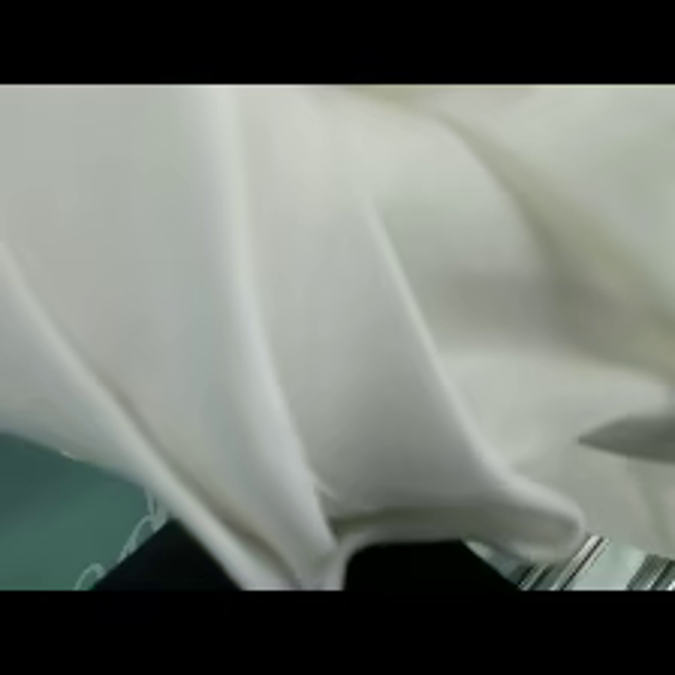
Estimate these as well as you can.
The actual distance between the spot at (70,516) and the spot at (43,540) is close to 0.4 inches.
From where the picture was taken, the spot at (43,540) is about 7.6 inches away.
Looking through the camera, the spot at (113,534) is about 8.1 inches away.
